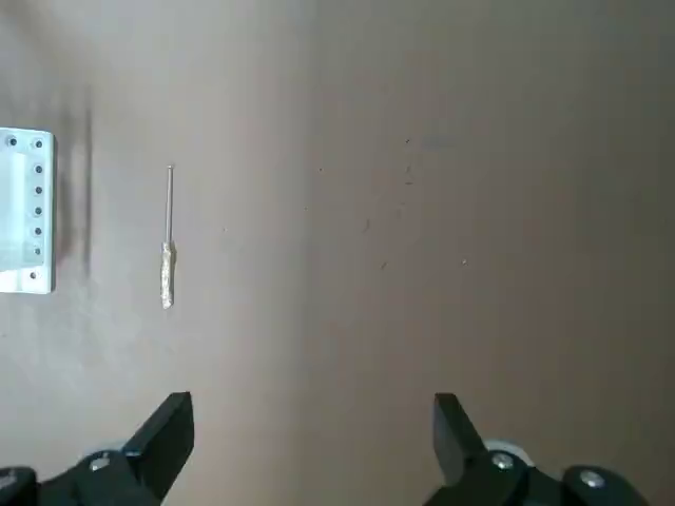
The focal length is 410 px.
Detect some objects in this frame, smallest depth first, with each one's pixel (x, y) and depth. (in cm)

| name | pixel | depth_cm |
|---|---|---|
| white plastic tray | [26, 156] | 53.5 |
| silver screwdriver | [167, 287] | 56.3 |

